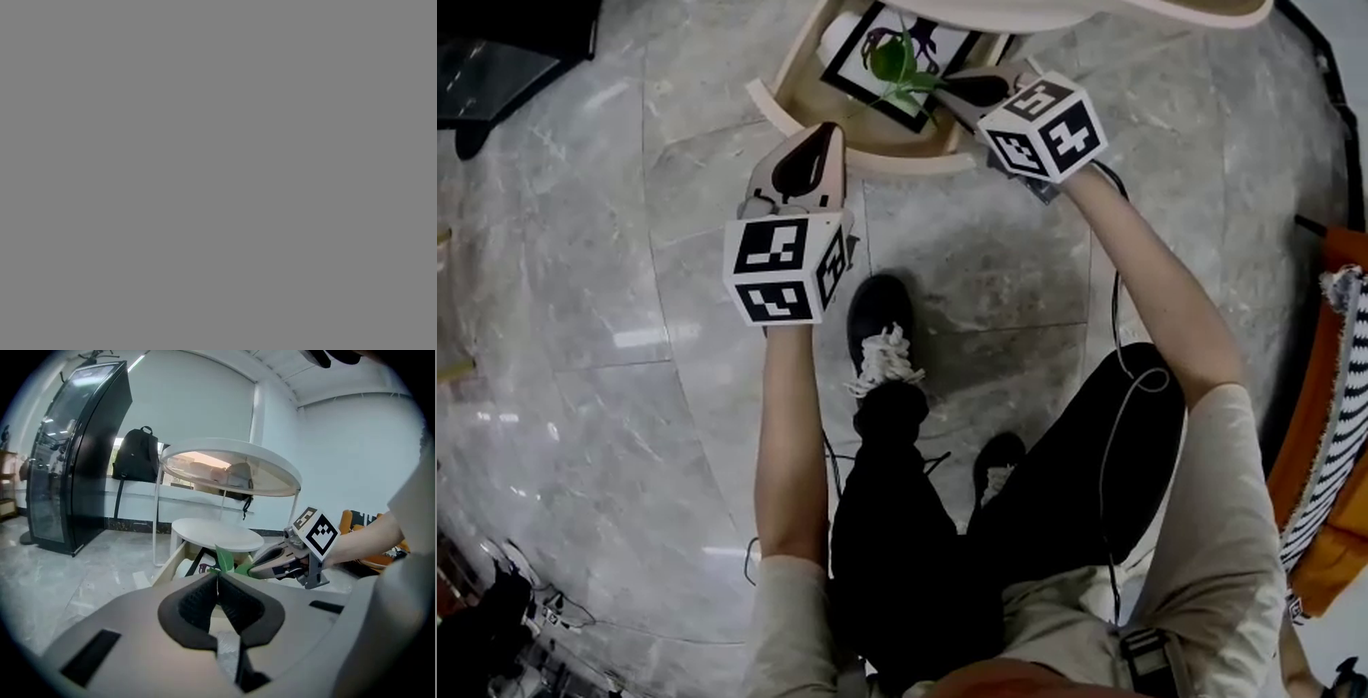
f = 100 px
### Which is closest to the camera between the drawer at [170, 562] and the backpack at [138, 453]? Use a full sentence.
Of the drawer at [170, 562] and the backpack at [138, 453], the one in front from the camera's view is the drawer.

### What's the distance to the point at [138, 470] from the camera position? No need to be exact. Use a full sentence.
The range from the camera to the point at [138, 470] is 583 mm.

### The point at [146, 567] and the point at [303, 461]: which one is nearer to the camera? Use a full sentence.
Comparing how far the point at [146, 567] and the point at [303, 461] are from the camera, the nearer is the point at [146, 567].

### So how far is the backpack at [138, 453] from the drawer at [170, 562]? No need to be exact. Use a full sentence.
The distance from the backpack at [138, 453] to the drawer at [170, 562] is 838 mm.

### Next, the distance between the point at [130, 541] and the point at [303, 461]. No need to be exact. Use a full sentence.
From the point at [130, 541] to the point at [303, 461] it is 2585 mm.

### Calculate the distance from the point at [146, 567] to the point at [137, 474]. No need to be exact. Reply in plain English.
Straight-line distance, the point at [146, 567] to the point at [137, 474]: 623 mm.

